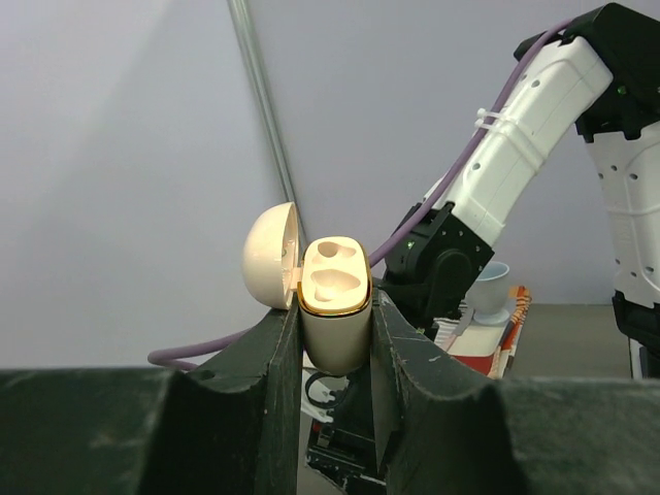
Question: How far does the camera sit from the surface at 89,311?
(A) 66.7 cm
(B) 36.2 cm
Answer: A

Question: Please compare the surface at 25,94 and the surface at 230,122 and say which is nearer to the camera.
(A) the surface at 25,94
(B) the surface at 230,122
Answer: A

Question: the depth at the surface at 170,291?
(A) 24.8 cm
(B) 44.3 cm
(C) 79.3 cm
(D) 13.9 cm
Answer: C

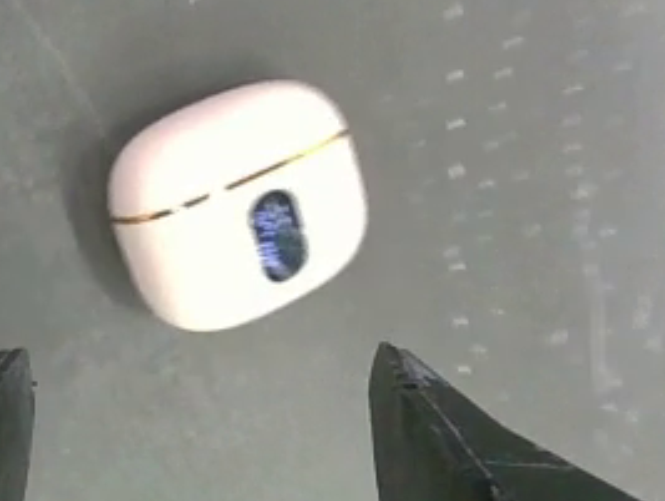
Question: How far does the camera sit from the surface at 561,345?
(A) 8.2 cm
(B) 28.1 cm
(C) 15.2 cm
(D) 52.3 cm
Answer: B

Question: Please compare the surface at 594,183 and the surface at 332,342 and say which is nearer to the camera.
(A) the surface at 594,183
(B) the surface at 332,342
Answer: B

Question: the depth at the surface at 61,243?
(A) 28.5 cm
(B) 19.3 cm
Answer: B

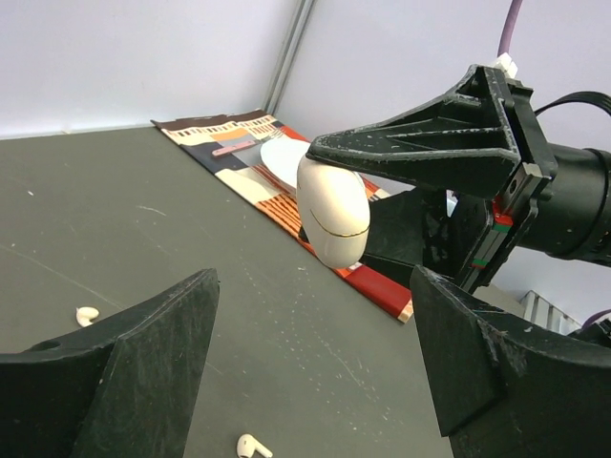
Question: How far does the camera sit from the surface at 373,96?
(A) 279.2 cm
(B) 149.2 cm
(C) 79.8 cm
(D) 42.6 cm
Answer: C

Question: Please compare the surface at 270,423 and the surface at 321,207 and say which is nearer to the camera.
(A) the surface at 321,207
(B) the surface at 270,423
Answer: A

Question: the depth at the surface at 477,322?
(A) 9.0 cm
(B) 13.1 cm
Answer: A

